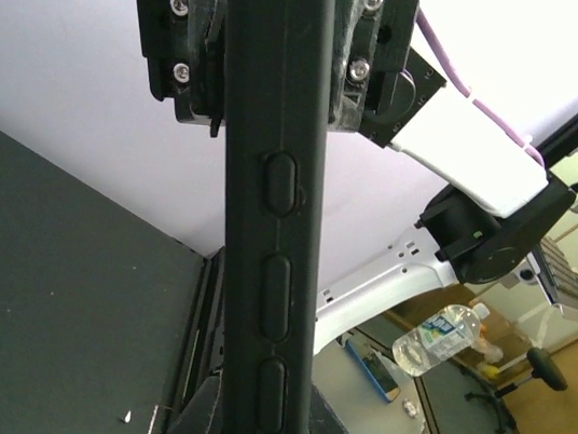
What is the distance that the fingertips are from the black phone case seen at (275,259) in cm?
~4.9 cm.

